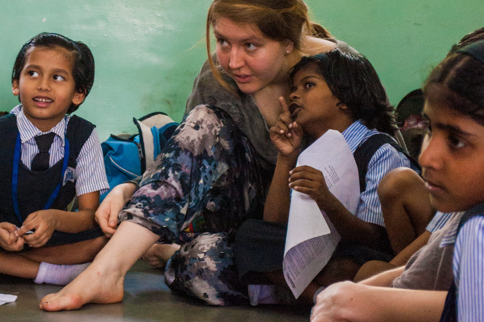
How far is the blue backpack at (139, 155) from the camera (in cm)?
314.0
